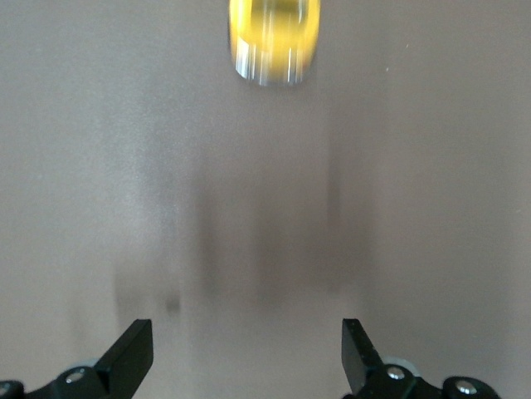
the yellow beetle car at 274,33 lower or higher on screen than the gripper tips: higher
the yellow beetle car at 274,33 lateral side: right
